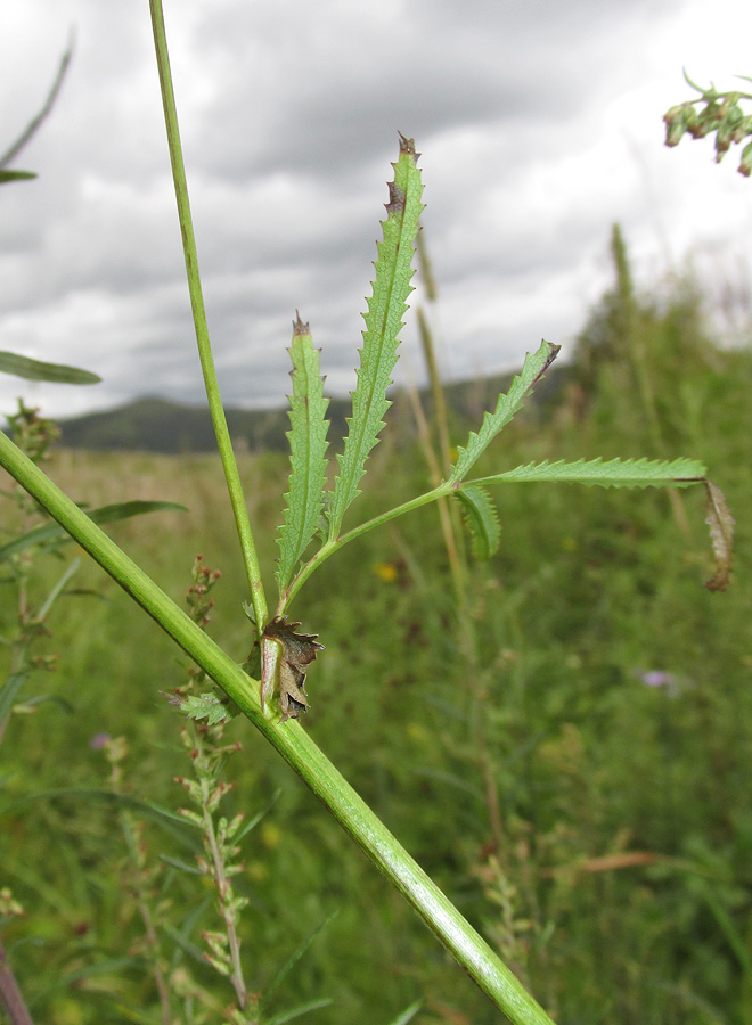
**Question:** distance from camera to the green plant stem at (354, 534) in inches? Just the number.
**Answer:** 5.7

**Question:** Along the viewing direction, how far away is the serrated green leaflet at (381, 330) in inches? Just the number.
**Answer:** 5.7

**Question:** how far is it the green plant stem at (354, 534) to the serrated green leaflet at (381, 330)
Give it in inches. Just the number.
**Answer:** 1.0

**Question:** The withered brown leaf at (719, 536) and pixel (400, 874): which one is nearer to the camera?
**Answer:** pixel (400, 874)

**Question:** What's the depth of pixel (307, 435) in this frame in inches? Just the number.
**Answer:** 5.6

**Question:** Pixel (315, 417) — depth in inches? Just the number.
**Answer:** 5.7

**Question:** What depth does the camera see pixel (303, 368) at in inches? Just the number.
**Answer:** 5.7

